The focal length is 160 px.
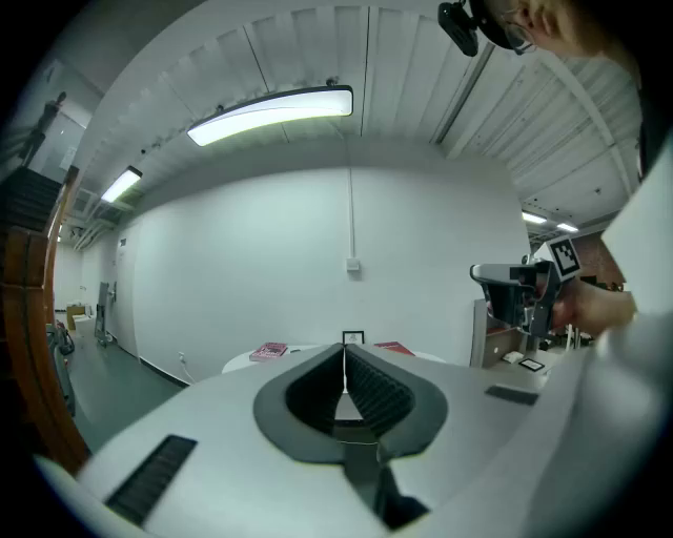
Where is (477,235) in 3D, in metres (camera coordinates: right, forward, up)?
(1.231, 1.121, 0.283)

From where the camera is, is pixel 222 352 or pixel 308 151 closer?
pixel 222 352

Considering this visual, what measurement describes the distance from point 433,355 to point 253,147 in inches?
100.56

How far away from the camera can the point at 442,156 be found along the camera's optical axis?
1.22 meters

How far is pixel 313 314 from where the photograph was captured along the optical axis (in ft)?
3.69

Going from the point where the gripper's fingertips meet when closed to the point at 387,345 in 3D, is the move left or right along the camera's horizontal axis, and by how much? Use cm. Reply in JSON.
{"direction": "right", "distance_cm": 31.7}

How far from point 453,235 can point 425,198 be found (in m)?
0.40

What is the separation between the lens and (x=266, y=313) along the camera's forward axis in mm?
1140

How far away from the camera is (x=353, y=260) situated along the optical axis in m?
1.10

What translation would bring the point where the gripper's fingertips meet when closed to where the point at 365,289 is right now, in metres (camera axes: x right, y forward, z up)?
(0.189, 1.015, -0.102)

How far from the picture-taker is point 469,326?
3.446 feet

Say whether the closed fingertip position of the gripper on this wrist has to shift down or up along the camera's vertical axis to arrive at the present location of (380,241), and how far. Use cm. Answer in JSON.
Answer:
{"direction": "up", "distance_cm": 25.4}

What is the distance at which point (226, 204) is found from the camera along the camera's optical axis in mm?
1260

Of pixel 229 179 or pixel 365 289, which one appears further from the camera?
pixel 229 179

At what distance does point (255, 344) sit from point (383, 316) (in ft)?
3.36

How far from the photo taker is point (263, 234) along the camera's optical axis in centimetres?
120.6

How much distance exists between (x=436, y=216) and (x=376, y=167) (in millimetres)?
660

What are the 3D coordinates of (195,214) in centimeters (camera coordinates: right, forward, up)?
(-148.1, 127.4, 55.1)

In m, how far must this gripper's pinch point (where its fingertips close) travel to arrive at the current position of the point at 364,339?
1.10

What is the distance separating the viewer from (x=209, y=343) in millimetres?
1134

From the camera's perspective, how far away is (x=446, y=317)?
1071 millimetres

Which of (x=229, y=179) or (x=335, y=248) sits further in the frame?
(x=229, y=179)

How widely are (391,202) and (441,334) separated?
112.0 centimetres

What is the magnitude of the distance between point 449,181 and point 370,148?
790 millimetres

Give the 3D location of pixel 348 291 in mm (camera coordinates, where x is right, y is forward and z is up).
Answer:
(76, 1129, -171)
